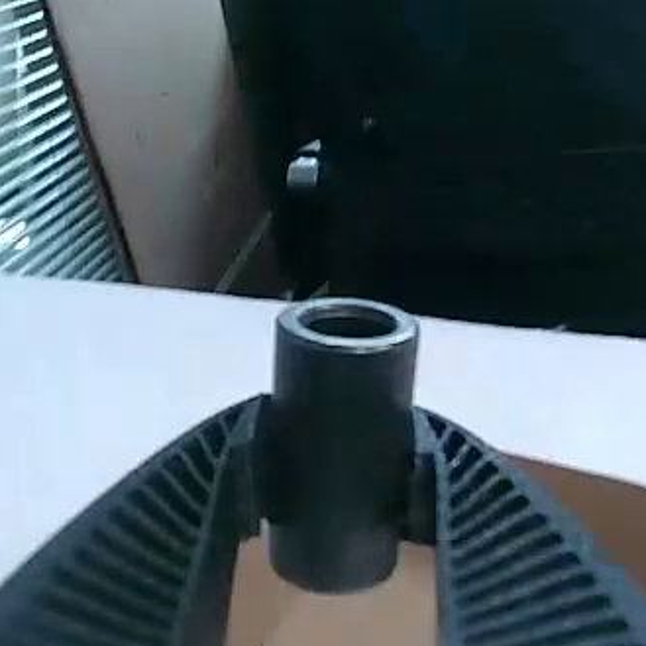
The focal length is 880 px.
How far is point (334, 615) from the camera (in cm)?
27.8
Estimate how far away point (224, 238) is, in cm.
155.3
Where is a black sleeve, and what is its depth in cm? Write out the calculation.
Location: (342, 468)
Edge pixels: (332, 594), (342, 299)
Size in pixels = sqrt((342 - 332)^2 + (594 - 299)^2) = 295 px
Physical size ≈ 4.2 cm
Distance from the camera = focal length * physical size / size in pixels = 880 * 4.2 / 295 = 12.5 cm
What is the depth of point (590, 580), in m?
0.092
